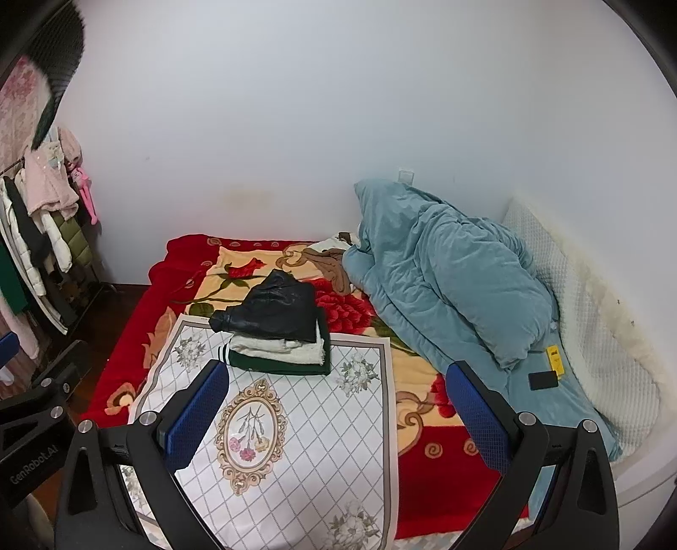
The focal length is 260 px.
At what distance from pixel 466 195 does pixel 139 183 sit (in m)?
1.822

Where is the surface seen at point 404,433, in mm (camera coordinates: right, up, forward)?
(235, -512, 778)

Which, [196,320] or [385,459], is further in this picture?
[196,320]

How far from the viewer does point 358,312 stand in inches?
48.04

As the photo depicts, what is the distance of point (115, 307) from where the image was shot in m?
1.505

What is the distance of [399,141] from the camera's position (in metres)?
1.067

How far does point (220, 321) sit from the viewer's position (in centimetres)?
87.9

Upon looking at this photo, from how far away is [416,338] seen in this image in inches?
39.87

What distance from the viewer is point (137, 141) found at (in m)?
0.890

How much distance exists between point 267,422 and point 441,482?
0.630 m

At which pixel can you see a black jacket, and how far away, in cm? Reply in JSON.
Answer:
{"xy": [271, 311], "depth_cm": 95.2}

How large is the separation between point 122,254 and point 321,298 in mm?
1423

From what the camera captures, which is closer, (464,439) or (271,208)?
(464,439)

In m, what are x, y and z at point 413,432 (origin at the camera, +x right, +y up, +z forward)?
(0.270, -0.512, 0.783)

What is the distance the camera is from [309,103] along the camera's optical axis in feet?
3.051

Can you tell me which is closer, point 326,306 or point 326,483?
point 326,483

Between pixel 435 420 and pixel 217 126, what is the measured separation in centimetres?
153.8

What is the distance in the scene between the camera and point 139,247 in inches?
51.57

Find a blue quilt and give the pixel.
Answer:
(444,275)
